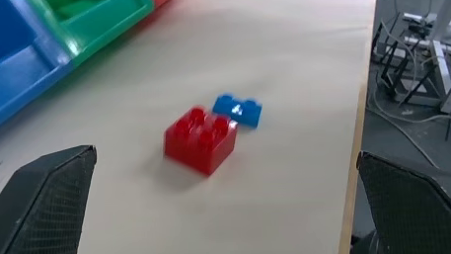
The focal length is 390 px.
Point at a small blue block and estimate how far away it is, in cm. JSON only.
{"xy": [242, 111], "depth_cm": 25.7}
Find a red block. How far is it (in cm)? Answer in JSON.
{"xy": [200, 139], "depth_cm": 21.4}
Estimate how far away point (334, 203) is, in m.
0.204
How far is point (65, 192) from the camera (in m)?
0.080
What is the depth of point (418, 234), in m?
0.074
